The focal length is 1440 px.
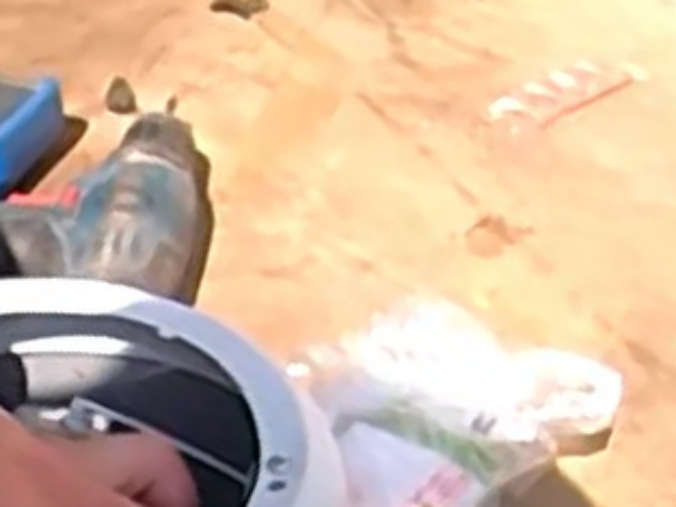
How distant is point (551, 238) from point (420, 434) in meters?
0.249

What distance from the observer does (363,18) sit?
1.018m

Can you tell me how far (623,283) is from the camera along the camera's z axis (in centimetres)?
73.3

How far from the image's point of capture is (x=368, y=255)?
2.508 ft

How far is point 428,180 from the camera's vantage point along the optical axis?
2.733 feet

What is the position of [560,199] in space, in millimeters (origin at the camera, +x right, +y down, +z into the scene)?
(128, -31, 820)

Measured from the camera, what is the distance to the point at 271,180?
2.727 ft

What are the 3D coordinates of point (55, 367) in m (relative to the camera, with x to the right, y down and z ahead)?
(-0.094, 0.038, 0.491)

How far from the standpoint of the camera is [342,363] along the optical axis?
1.849 feet

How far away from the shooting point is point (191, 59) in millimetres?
973

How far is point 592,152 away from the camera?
2.868 ft

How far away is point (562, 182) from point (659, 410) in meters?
0.224

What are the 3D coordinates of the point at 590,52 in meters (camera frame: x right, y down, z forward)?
(0.174, -0.138, 0.981)

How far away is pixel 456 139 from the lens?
0.878 metres
